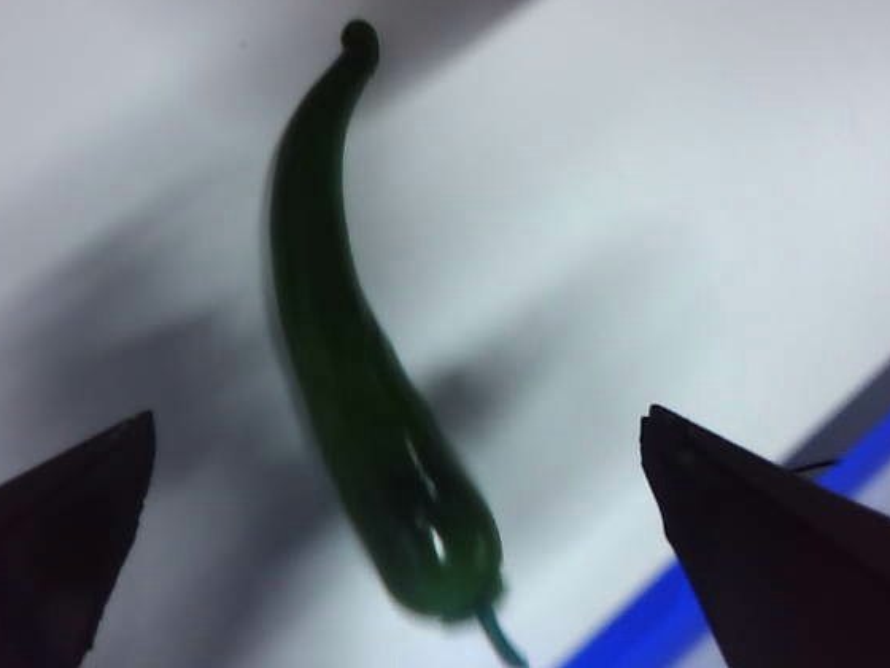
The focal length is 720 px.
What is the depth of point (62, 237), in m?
0.209
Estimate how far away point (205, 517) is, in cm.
20.8
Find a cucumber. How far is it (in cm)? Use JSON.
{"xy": [359, 366], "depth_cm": 17.8}
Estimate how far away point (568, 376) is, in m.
0.225
